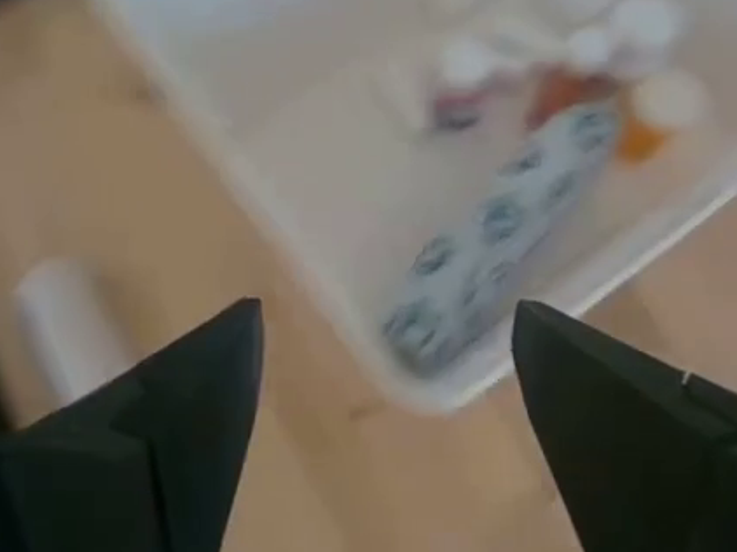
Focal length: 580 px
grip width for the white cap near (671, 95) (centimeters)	4
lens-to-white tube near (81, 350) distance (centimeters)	41
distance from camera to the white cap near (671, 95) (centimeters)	41
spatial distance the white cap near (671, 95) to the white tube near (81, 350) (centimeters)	46
